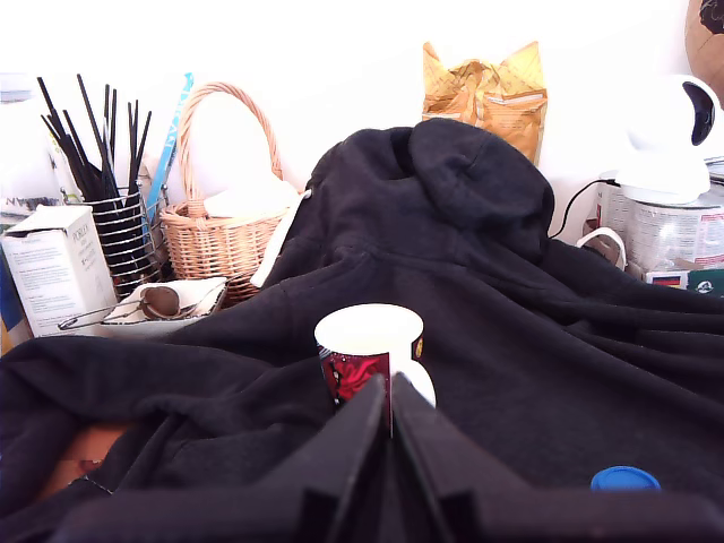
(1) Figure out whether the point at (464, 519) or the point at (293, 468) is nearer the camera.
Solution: point at (464, 519)
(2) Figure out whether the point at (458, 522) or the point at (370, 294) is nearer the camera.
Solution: point at (458, 522)
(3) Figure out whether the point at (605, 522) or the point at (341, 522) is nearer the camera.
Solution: point at (605, 522)
